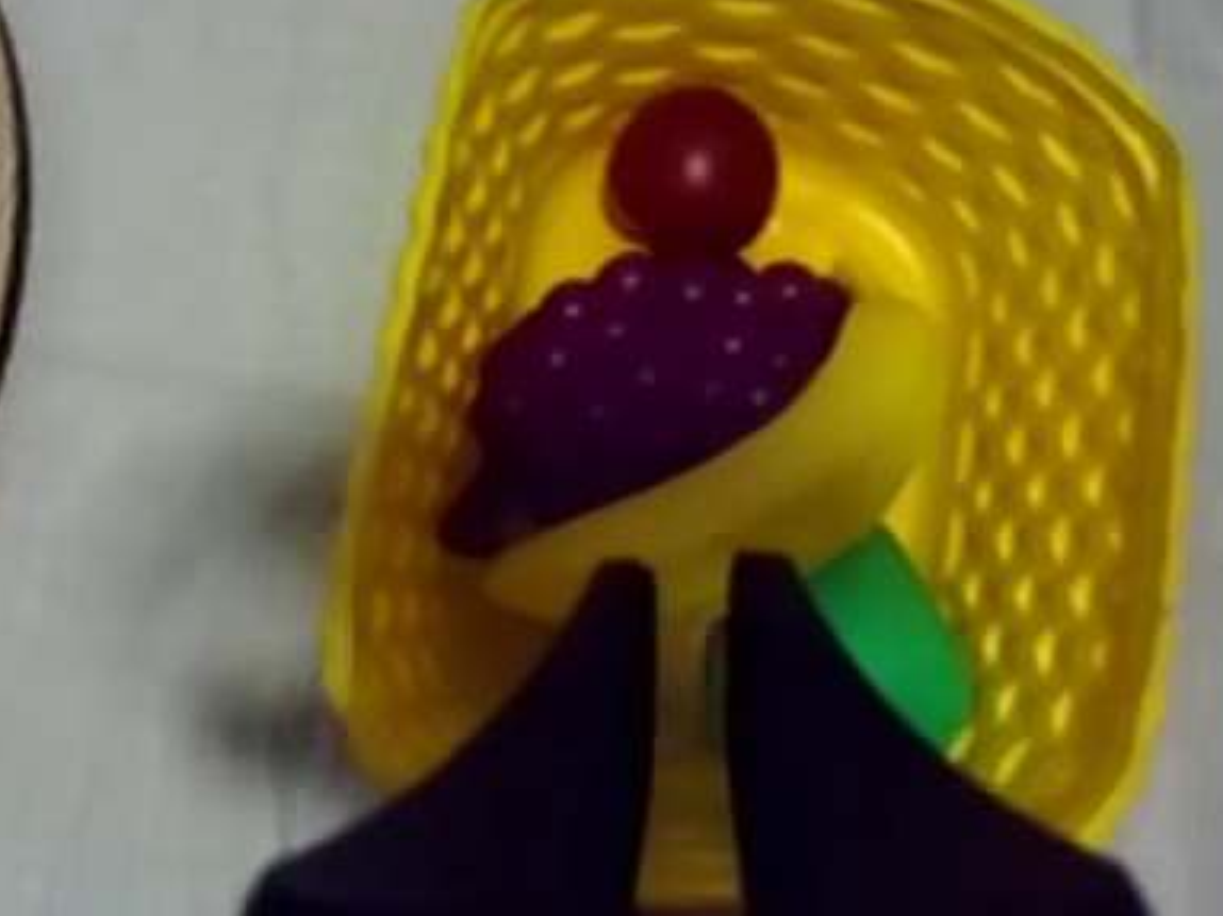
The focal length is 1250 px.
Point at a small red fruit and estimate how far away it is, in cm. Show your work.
Pixel: (694, 164)
Edge pixels: (608, 170), (777, 170)
Size in pixels = 777 - 608 = 169 px
Real size ≈ 4.5 cm
Depth = focal length · real size / size in pixels = 1250 · 4.5 / 169 = 33.3 cm
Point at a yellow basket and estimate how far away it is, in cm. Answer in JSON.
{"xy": [985, 193], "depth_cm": 34.6}
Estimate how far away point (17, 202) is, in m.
0.30
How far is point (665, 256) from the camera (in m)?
0.32
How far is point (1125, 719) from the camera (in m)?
0.26
